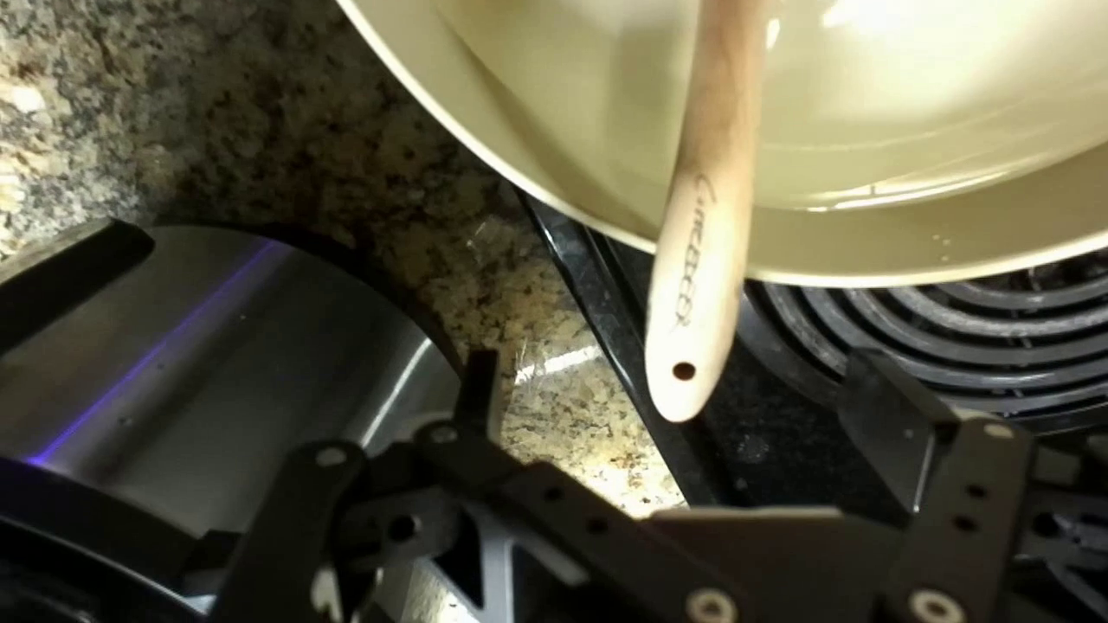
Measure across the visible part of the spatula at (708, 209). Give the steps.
Actual size: about 2.0 cm
Opposite edges: (667, 204), (751, 215)
Size in pixels = sqrt((751 - 667)^2 + (215 - 204)^2) = 85 px
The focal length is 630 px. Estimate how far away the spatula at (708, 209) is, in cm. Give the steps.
Depth = focal length * actual size / size in pixels = 630 * 2.0 / 85 = 14.8 cm
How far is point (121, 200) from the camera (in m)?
0.326
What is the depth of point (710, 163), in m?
0.148
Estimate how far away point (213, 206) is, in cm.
32.1
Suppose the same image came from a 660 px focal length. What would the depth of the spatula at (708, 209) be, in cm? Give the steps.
Depth = focal length * actual size / size in pixels = 660 * 2.0 / 85 = 15.5 cm
